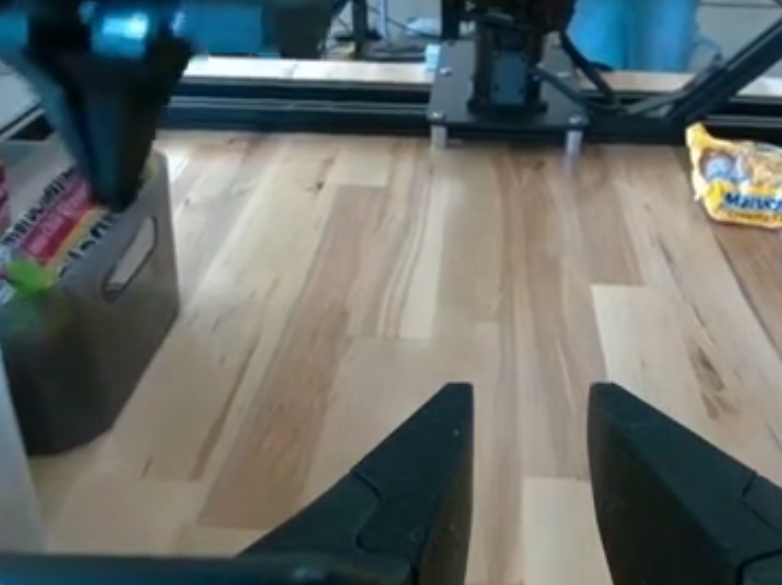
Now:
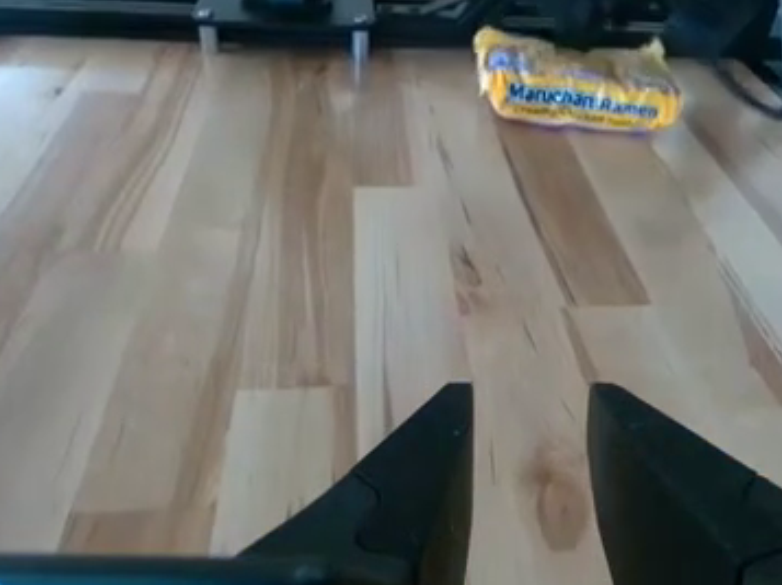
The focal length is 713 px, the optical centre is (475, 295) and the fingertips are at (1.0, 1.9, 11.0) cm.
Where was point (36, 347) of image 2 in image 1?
[348, 424]
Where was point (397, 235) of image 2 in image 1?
[638, 335]
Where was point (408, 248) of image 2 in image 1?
[650, 349]
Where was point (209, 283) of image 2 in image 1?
[480, 374]
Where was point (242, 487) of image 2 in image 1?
[542, 570]
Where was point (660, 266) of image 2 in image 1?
out of view
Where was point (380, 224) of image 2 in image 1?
[620, 323]
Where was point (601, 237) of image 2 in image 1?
out of view
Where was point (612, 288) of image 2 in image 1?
out of view
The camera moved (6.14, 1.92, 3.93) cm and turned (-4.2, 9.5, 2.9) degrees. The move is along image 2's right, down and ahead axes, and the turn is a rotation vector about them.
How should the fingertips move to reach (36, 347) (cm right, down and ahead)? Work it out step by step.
Same point in image 1: (348, 424)
Lens distortion: small
Without the rotation = (348, 424) rotated by (4.2, -9.5, -2.9) degrees = (229, 384)
Parallax in x = 229 - 36 = 193 px
Pixels from centre = 229 - 475 = -246 px
Depth = (focal length · move right - pixels from centre · move ahead) / parallax = (713 · 6.14 - (-246) · 3.93) / 193 = (4377.82 - (-966.78)) / 193 = 5344.6 / 193 = 27.7 cm
Right of the camera ≈ -17.3 cm
Down from the camera ≈ 2.0 cm
From the fingertips = (right, down, depth) - fingertips = (-17.3, 2.0, 27.7) - (1.0, 1.9, 11.0) = (-18.3, 0.1, 16.7) cm
Between the fingers? no
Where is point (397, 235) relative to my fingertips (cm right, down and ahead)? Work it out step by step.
Same point in image 1: (638, 335)
Lens distortion: small
Without the rotation = (638, 335) rotated by (4.2, -9.5, -2.9) degrees = (517, 277)
Parallax in x = 517 - 397 = 120 px
Pixels from centre = 517 - 475 = 42 px
Depth = (focal length · move right - pixels from centre · move ahead) / parallax = (713 · 6.14 - 42 · 3.93) / 120 = (4377.82 - 165.06) / 120 = 4212.76 / 120 = 35.1 cm
Right of the camera = (x - centre x) · depth / focal length = (397 - 475) · 35.1 / 713 = -3.8 cm
Down from the camera = (y - centre y) · depth / focal length = (235 - 295) · 35.1 / 713 = -3.0 cm
From the fingertips = (right, down, depth) - fingertips = (-3.8, -3.0, 35.1) - (1.0, 1.9, 11.0) = (-4.8, -4.9, 24.1) cm
Between the fingers? no
